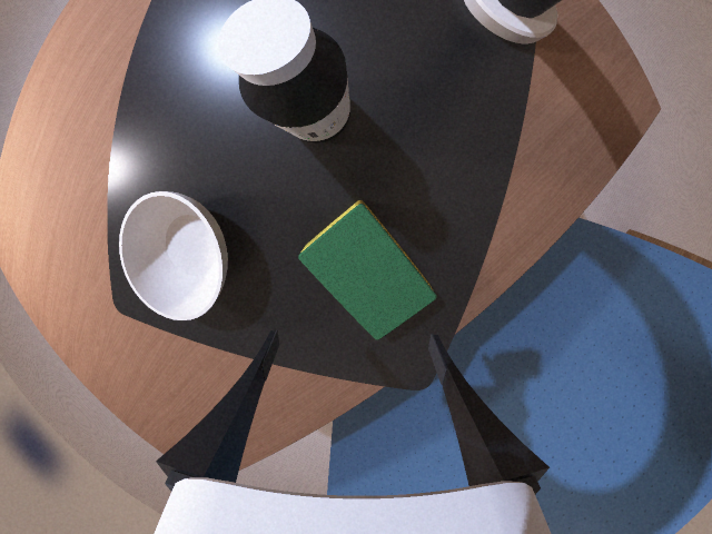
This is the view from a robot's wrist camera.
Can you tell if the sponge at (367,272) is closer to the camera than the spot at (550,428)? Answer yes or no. yes
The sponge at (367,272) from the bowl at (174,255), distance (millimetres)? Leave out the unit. 175
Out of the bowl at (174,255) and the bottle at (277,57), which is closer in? bottle
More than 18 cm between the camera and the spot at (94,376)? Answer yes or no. yes
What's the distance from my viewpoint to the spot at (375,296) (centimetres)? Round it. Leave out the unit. 21
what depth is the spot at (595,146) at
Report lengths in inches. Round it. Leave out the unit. 8
